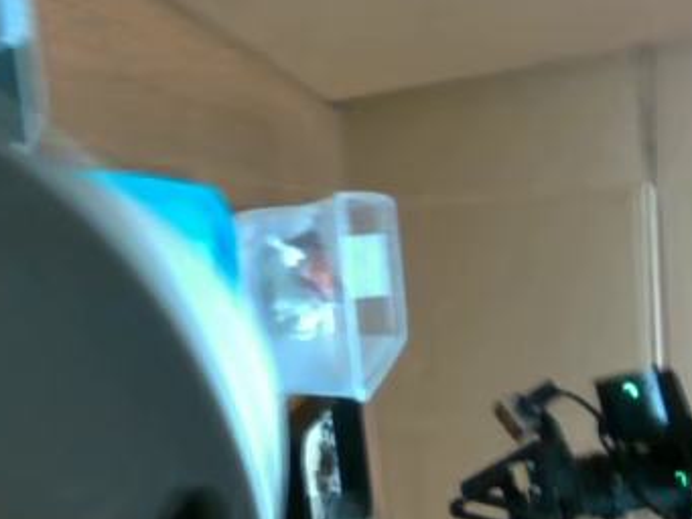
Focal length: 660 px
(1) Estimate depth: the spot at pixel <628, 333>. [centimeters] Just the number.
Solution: 109.6
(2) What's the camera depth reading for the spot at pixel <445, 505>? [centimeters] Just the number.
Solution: 117.2
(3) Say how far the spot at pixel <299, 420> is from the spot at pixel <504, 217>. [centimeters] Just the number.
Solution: 57.7
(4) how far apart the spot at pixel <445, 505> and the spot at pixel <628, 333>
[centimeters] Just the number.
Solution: 42.3
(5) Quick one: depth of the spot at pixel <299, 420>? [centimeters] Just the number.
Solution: 68.5
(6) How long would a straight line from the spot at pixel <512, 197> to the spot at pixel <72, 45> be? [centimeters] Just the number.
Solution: 84.3
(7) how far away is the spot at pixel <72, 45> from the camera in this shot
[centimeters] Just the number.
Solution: 38.4
